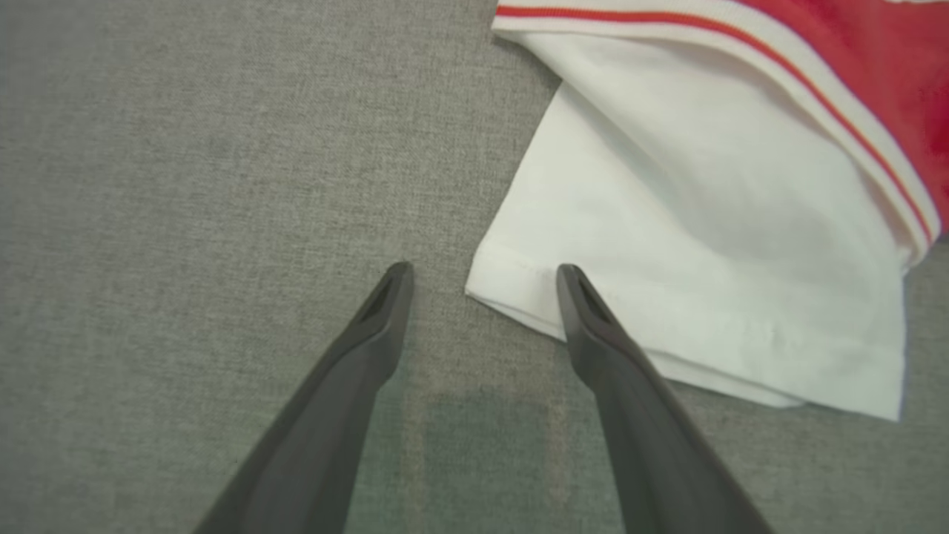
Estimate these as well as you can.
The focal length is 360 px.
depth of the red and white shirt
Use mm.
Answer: 97 mm
